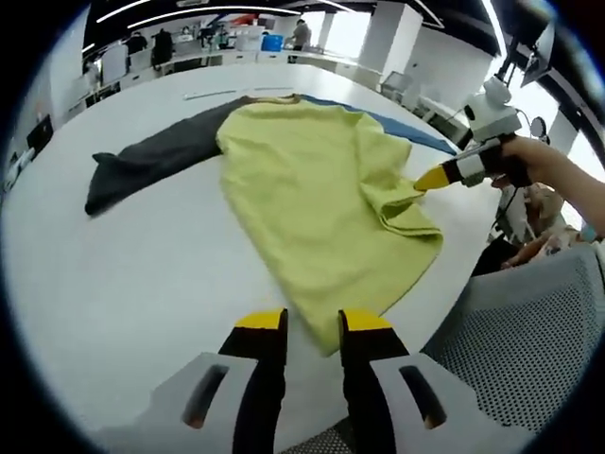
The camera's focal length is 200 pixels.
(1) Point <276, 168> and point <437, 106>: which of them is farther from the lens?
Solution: point <437, 106>
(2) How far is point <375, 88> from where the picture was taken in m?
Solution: 2.773 meters
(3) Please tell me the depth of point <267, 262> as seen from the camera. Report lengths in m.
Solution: 0.145 meters
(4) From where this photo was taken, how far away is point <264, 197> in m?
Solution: 0.180 meters
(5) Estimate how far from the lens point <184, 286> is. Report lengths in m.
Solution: 0.120 meters
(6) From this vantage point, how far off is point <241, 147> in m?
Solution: 0.223 meters
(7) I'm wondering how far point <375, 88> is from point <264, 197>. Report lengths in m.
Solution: 3.696 meters
